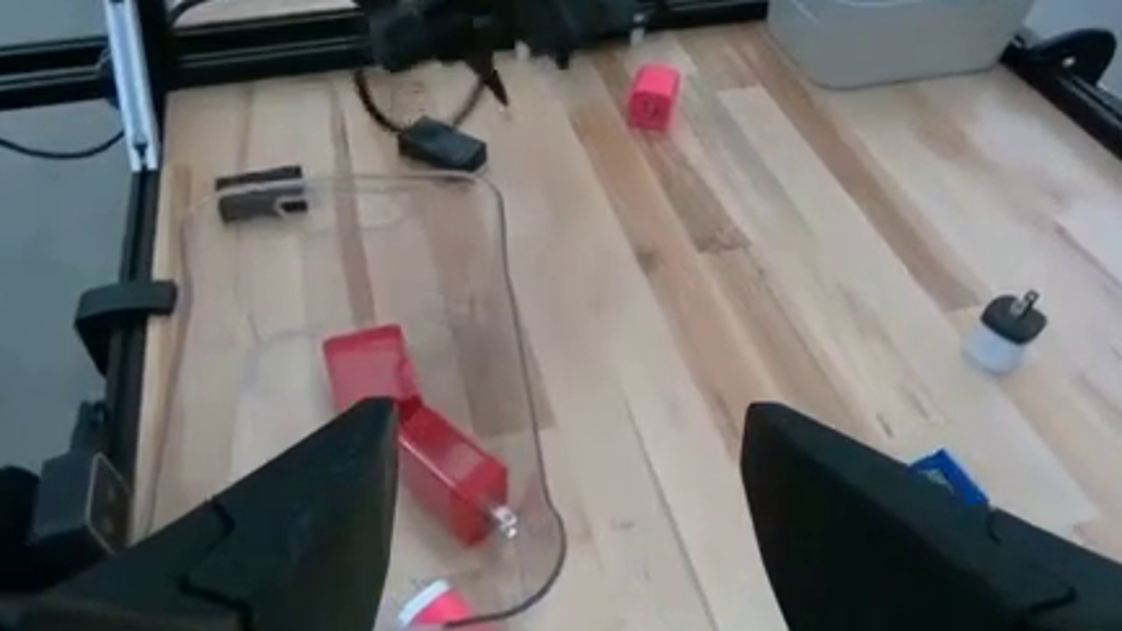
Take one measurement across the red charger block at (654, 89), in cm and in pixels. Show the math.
Actual size ≈ 5.2 cm
Opposite edges: (645, 128), (661, 66)
Size in the image = √((661 - 645)² + (128 - 66)²) = 64 px
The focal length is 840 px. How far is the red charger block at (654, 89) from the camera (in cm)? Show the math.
Distance = focal length × actual size / size in the image = 840 × 5.2 / 64 = 68.2 cm
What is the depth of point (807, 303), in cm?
54.3
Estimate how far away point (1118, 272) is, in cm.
56.1
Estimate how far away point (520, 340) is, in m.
0.523
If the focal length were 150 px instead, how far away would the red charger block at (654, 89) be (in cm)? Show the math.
Distance = focal length × actual size / size in the image = 150 × 5.2 / 64 = 12.2 cm
